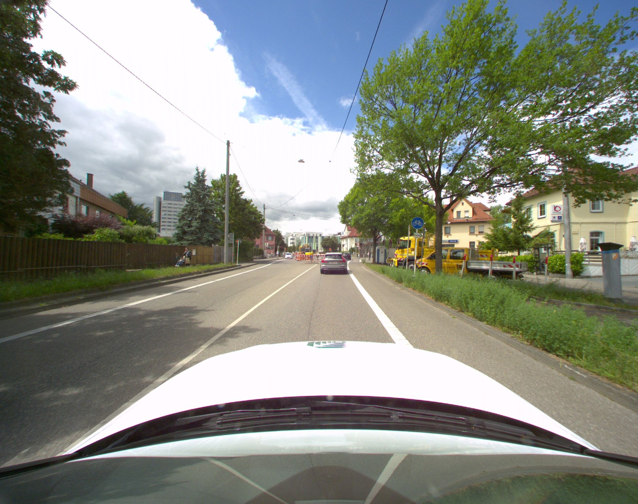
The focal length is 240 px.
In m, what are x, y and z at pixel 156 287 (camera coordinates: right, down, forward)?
(-7.41, 1.60, 10.57)

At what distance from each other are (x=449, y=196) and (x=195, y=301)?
1095cm

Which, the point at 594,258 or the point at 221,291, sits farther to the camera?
the point at 594,258

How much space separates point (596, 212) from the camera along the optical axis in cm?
1965

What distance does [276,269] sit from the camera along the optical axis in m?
21.5

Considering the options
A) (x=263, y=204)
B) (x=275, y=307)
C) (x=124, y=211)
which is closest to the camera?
(x=275, y=307)

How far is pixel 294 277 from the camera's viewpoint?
47.2 ft

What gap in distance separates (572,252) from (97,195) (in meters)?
42.8

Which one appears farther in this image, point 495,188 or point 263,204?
point 263,204

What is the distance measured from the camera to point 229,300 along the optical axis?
7.62 m

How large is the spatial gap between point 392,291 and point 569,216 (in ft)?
53.8

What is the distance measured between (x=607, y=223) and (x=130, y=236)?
135 ft

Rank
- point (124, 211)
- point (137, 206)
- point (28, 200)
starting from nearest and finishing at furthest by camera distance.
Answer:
point (28, 200)
point (124, 211)
point (137, 206)

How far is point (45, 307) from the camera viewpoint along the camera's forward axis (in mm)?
2603

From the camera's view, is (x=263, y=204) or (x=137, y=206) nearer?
(x=137, y=206)

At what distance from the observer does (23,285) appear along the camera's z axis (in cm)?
243

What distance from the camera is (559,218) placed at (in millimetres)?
19989

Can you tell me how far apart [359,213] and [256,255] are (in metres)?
28.2

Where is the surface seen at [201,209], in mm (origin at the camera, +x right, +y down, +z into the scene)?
(-13227, -4378, 25995)

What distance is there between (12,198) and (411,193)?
56.8 ft

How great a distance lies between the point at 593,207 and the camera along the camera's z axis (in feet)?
65.4

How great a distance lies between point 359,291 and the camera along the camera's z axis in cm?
912

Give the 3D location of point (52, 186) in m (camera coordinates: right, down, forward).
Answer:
(-10.43, -2.44, 9.18)
